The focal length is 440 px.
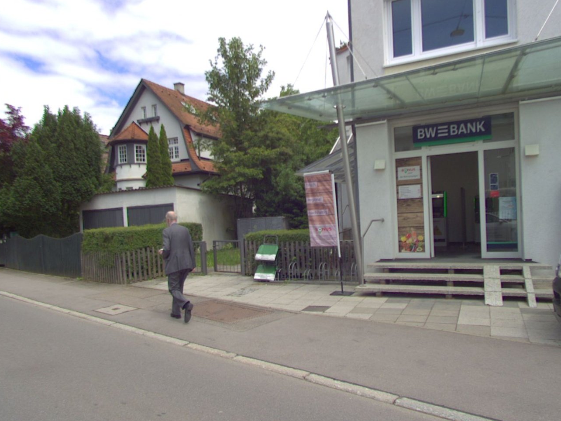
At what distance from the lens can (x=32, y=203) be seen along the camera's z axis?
1594cm

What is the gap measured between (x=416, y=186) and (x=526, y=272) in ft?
9.46

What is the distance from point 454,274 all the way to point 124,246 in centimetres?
767

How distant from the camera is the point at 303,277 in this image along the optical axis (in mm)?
10450

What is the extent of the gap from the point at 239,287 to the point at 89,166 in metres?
11.4

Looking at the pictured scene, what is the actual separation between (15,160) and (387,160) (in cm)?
1337

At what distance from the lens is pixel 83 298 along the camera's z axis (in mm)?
9128

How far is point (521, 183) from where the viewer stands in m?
10.0

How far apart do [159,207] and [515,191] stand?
39.9 feet

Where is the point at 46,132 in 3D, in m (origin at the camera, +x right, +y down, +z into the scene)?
(-9.00, -2.89, 16.69)

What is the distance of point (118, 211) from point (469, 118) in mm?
13872

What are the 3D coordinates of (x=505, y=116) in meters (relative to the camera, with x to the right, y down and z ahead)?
(4.55, -1.84, 8.92)

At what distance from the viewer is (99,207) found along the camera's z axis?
18224 millimetres

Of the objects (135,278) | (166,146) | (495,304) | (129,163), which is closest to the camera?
(495,304)

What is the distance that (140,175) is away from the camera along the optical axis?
90.8 ft

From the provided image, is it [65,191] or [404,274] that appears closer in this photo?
[404,274]

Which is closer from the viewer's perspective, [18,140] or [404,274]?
[404,274]

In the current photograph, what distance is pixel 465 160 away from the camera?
13257 mm

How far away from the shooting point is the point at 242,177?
17135 millimetres

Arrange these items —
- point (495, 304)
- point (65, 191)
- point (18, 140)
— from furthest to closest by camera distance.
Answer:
point (65, 191)
point (18, 140)
point (495, 304)

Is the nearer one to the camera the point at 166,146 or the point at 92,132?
the point at 92,132

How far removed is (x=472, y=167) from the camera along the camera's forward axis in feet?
43.2

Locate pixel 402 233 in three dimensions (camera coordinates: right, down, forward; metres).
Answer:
(2.67, 0.50, 9.55)
